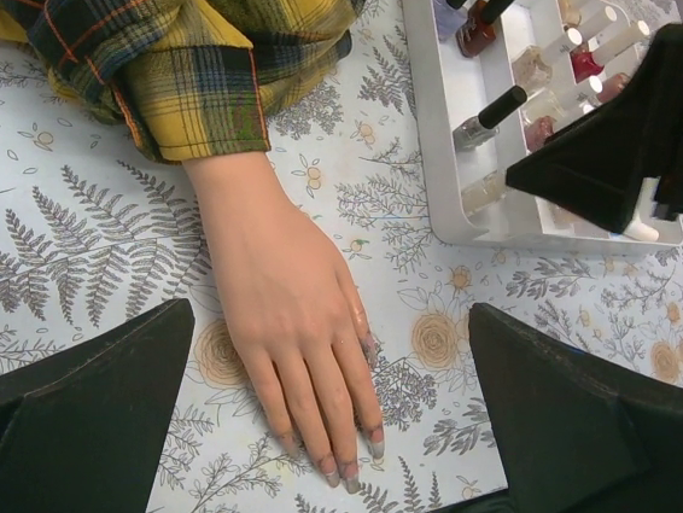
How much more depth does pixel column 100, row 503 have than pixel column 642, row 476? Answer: about 1.1 inches
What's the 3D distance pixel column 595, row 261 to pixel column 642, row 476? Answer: about 16.3 inches
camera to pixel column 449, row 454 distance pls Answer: about 12.6 inches
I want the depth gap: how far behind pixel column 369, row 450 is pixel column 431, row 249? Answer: about 2.4 inches
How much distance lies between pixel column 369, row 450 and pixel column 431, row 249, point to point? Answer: about 5.9 inches
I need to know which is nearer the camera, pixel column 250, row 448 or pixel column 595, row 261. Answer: pixel column 250, row 448
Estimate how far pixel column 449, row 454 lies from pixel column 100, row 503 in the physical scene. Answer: about 10.7 inches
